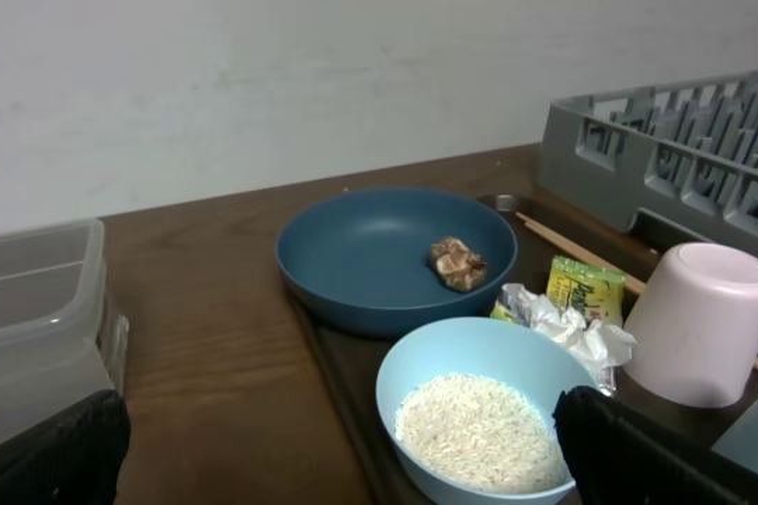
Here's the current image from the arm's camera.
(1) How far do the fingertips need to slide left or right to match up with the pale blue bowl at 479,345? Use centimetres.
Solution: 8.6 centimetres right
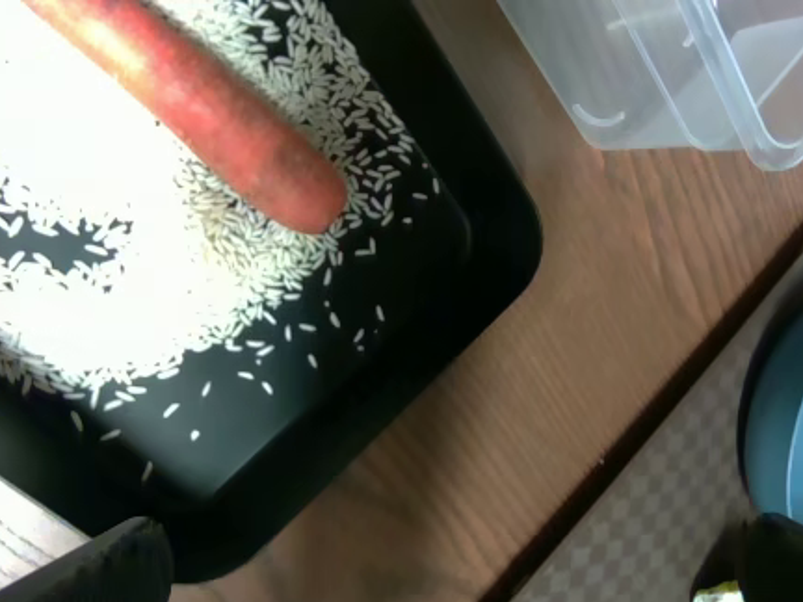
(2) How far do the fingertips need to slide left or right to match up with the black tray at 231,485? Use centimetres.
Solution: 8.6 centimetres left
